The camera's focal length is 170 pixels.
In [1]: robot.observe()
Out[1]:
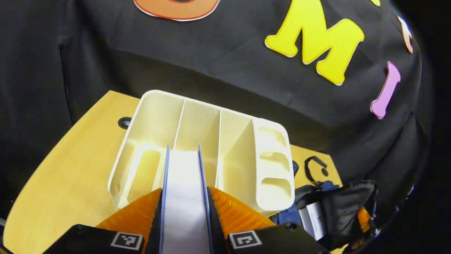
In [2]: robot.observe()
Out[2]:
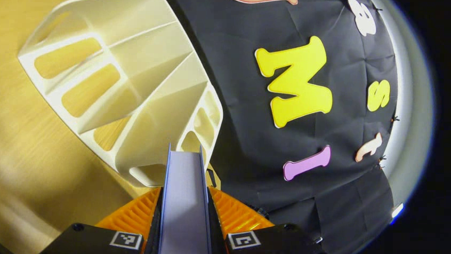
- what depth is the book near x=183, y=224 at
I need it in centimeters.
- approx. 9 cm
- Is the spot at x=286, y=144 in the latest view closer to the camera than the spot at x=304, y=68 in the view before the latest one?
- no
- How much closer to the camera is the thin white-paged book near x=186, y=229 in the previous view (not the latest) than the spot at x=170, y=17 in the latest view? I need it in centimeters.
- 16 cm
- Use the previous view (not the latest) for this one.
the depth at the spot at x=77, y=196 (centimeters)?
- approx. 22 cm
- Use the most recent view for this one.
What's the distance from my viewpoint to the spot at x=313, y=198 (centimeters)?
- approx. 81 cm
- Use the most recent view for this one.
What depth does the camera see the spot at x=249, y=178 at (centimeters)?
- approx. 81 cm
